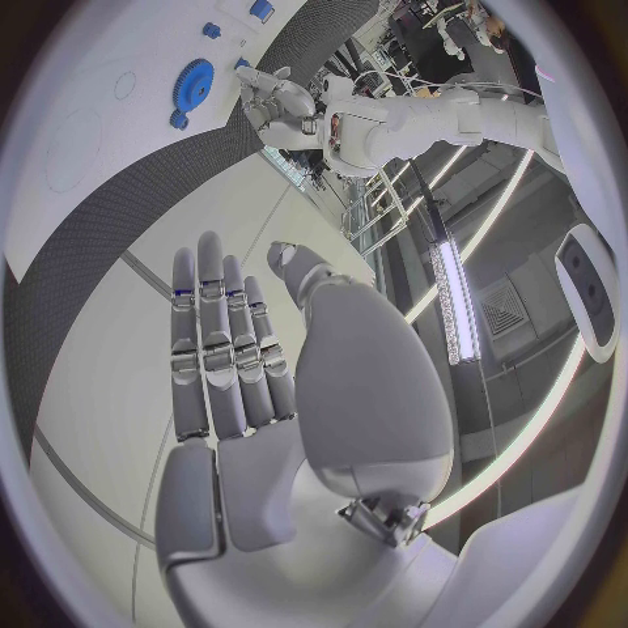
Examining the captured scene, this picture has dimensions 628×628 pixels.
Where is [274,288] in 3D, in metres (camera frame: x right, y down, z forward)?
(-0.246, -0.145, 1.258)

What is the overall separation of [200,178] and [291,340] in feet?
3.635

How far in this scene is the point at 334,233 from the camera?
1401 millimetres

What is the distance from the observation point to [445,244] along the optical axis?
0.539 m

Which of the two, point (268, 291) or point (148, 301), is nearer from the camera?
point (148, 301)

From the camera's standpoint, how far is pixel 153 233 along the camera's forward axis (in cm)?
75.2

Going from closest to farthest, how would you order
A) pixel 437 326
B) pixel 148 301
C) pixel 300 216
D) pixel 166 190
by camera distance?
pixel 166 190, pixel 148 301, pixel 300 216, pixel 437 326

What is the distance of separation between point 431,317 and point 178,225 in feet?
9.459

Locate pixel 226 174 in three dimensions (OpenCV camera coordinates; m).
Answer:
(-0.555, -0.760, 0.996)

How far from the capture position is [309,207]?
4.229 ft

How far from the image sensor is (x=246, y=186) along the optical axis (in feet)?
3.536

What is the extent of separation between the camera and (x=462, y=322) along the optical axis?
463 mm

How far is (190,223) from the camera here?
3.005 feet

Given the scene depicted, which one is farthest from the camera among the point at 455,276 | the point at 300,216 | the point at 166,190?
the point at 300,216

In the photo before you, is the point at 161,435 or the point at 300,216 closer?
the point at 161,435

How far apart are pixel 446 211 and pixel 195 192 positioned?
3886 millimetres

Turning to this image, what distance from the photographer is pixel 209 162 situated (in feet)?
1.052

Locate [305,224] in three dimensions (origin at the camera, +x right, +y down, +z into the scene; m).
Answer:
(-0.022, -0.551, 1.303)

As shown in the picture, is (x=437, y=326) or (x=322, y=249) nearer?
(x=322, y=249)

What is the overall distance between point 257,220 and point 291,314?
0.603 m

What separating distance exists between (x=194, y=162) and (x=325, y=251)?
1.187m

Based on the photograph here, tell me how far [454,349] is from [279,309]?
42.67 inches

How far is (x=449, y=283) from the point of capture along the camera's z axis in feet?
1.705
